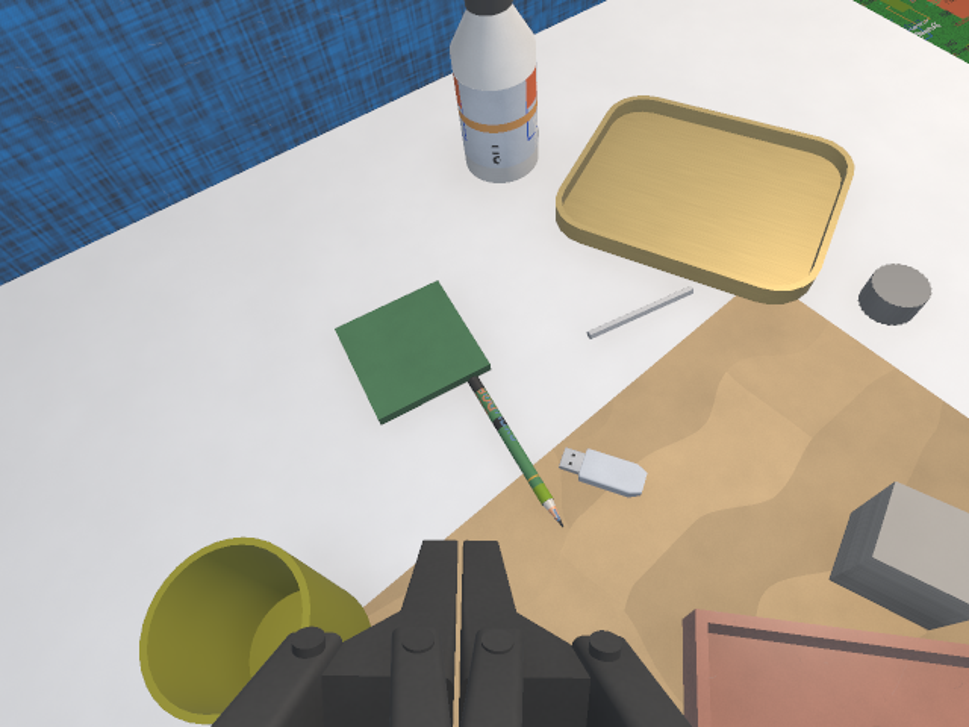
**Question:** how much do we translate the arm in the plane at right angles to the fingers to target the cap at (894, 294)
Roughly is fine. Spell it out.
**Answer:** Right by twenty-six centimetres, up by two centimetres

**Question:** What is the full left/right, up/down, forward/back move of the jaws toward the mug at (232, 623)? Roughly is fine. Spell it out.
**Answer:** Left by eleven centimetres, down by twelve centimetres, forward by fifteen centimetres

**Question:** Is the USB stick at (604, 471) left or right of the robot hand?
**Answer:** Right

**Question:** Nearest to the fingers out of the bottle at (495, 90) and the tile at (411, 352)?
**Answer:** The tile

